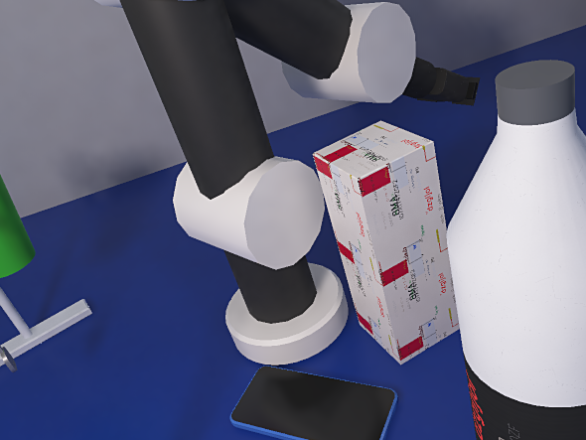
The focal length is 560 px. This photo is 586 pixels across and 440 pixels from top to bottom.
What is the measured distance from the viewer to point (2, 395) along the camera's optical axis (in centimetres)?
64.0

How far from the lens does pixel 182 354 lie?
2.028 feet

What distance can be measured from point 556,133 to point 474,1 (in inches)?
36.66

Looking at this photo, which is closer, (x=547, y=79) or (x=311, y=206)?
(x=547, y=79)

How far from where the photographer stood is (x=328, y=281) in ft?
1.970

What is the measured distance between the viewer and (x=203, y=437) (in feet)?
1.687

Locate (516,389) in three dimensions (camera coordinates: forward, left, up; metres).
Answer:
(0.281, -0.112, -0.085)

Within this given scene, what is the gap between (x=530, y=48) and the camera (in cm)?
109.4

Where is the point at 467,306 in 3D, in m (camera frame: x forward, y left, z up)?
(0.279, -0.087, -0.043)

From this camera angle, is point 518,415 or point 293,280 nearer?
point 518,415

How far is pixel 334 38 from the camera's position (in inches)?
20.95

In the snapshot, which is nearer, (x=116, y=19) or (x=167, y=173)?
(x=116, y=19)

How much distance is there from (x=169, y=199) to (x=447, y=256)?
1.927ft

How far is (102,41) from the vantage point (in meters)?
0.951

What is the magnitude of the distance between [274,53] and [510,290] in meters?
0.354

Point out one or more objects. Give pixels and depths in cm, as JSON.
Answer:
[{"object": "phone", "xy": [317, 411], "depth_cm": 49.5}, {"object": "bottle", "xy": [532, 276], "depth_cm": 24.0}, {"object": "box", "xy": [391, 235], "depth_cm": 45.7}]

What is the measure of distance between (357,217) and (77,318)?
1.461 feet

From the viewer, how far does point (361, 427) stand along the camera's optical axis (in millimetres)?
469
